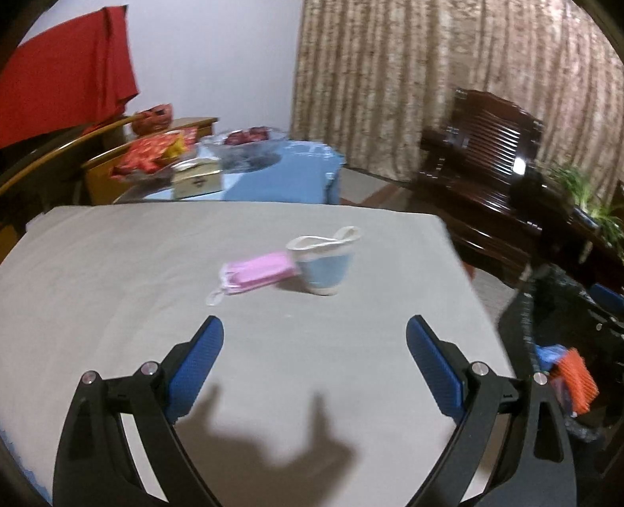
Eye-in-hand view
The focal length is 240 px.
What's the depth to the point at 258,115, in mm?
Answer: 1932 mm
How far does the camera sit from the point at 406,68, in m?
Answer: 1.465 m
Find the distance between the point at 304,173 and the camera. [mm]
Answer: 635 mm
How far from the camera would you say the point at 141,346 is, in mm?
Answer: 216 mm
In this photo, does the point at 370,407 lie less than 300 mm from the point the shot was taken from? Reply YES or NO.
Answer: YES
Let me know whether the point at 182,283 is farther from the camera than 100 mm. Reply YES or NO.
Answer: YES
